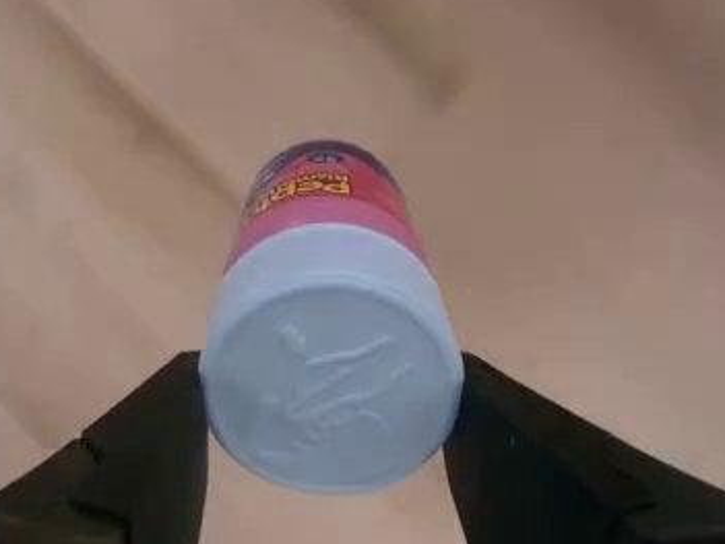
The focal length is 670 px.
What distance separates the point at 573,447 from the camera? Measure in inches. 3.0
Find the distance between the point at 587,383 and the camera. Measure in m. 0.233
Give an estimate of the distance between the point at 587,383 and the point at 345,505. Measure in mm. 96
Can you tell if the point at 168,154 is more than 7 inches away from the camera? yes
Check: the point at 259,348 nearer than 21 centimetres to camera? yes
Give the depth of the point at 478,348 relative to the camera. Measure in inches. 9.3
